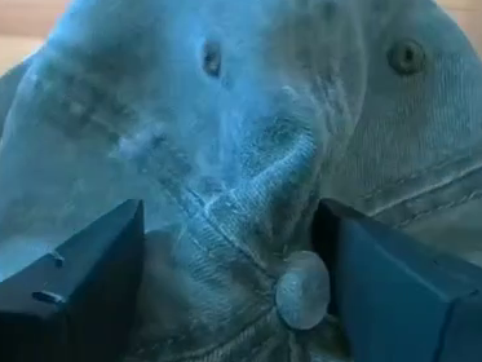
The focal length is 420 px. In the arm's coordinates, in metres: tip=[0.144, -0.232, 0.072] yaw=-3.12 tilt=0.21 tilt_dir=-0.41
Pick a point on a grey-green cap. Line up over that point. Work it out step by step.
Grey-green cap: at (266, 129)
Going straight down, the gripper lands at: (237, 214)
Error right in the image ≈ 0.007 m
Error up in the image ≈ 0.025 m
Image right, in the arm's axes = (cos(yaw), sin(yaw)) = (cos(-3.12), sin(-3.12)) = (-1.000, -0.022)
Image up, in the arm's axes = (-sin(yaw), cos(yaw)) = (0.022, -1.000)
Move = error right · image right + error up · image up = 0.007 · (-1.000, -0.022) + 0.025 · (0.022, -1.000) = (-0.006, -0.025) m
New position = tip + move = (0.144, -0.232) + (-0.006, -0.025) = (0.138, -0.257) m
Distance to move = √((-0.006)² + (-0.025)²) = 0.026 m
Already lined up (within 0.02 m)? 0.026 ≥ 0.02, so no
